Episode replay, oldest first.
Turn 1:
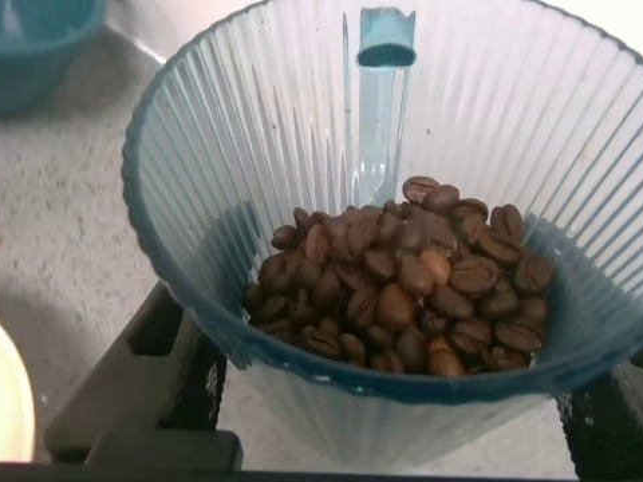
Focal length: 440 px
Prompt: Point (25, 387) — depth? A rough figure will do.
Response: 16 cm.

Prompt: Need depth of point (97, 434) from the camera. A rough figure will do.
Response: 7 cm.

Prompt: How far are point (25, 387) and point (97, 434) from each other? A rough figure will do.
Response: 12 cm.

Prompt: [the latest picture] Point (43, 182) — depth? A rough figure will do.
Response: 28 cm.

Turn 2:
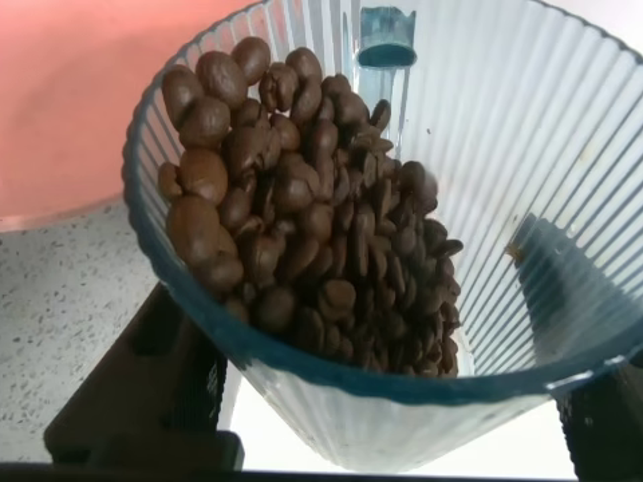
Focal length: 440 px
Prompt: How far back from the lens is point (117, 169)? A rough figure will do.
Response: 11 cm.

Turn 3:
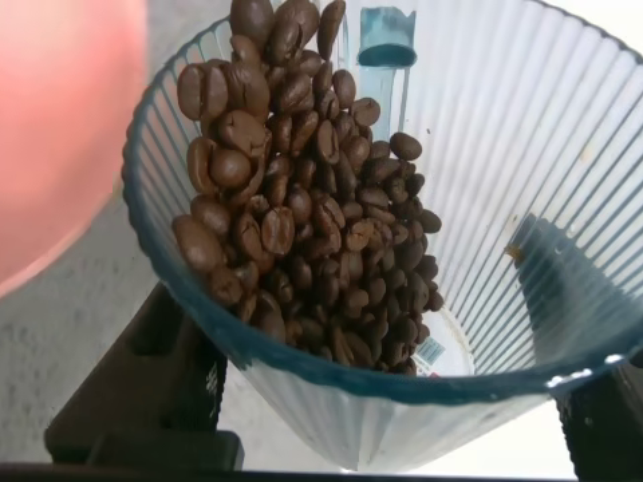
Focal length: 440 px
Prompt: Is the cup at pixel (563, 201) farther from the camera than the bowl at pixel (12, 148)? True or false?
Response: False.

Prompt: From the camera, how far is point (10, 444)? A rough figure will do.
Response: 18 cm.

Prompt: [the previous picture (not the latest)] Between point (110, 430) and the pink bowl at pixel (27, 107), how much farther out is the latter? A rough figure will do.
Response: 4 cm.

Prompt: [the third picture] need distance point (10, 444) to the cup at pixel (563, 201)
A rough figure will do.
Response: 22 cm.

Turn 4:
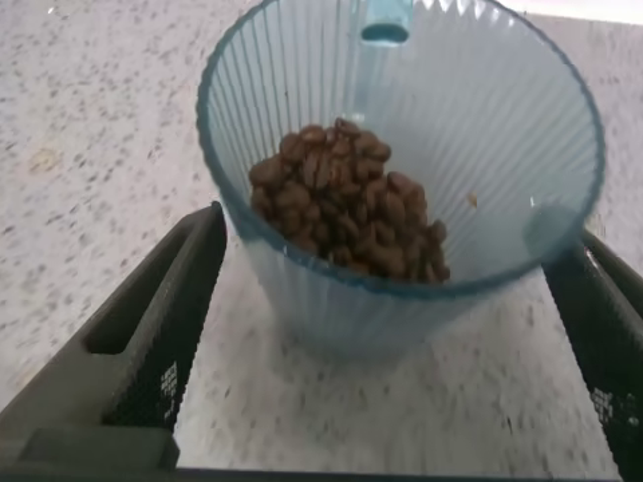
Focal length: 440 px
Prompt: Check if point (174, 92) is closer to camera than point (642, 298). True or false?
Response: False.

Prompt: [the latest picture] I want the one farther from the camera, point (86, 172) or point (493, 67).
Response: Point (86, 172).

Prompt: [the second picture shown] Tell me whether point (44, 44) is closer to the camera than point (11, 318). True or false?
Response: True.

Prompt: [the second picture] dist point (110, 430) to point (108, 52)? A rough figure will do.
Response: 10 cm.

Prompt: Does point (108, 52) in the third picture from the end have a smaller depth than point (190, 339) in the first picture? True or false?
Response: False.

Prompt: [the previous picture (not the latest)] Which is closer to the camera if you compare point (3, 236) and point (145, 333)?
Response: Point (145, 333).

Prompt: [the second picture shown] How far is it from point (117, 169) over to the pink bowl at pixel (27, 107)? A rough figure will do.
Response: 3 cm.

